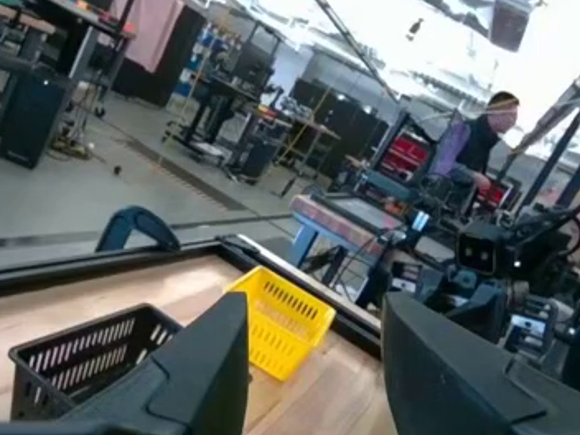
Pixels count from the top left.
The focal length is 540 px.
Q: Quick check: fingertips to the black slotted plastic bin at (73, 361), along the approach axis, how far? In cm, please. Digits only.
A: 22.3
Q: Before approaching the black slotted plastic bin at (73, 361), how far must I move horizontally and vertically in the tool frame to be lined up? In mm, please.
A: left: 151, down: 162
